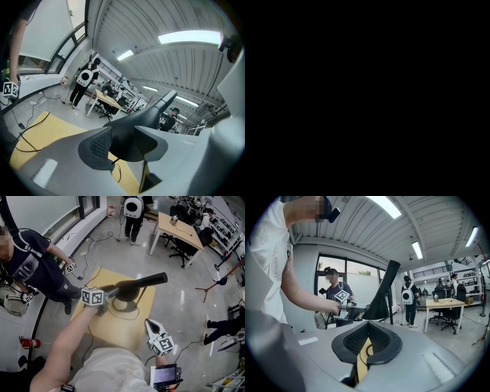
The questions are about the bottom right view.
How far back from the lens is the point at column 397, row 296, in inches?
Approximately 114.8 in.
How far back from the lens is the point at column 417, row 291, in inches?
Approximately 53.9 in.
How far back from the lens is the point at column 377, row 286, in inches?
Approximately 108.7 in.
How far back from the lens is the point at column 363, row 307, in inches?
Approximately 12.5 in.
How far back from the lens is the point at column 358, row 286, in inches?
Approximately 83.4 in.
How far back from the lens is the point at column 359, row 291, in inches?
Approximately 83.4 in.
